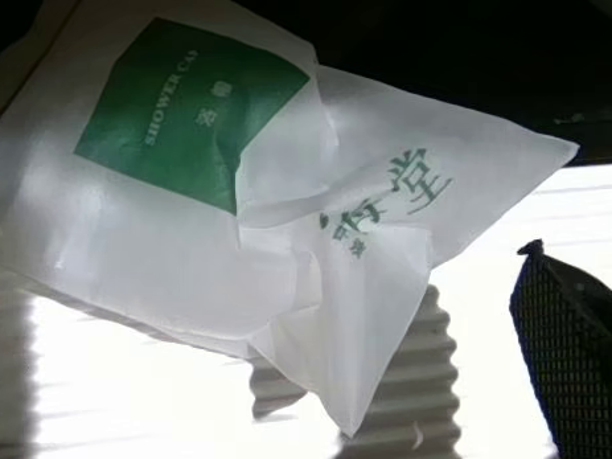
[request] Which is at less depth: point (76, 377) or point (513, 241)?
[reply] point (76, 377)
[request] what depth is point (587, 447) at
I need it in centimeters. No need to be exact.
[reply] 11
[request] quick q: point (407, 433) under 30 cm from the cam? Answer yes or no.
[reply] yes
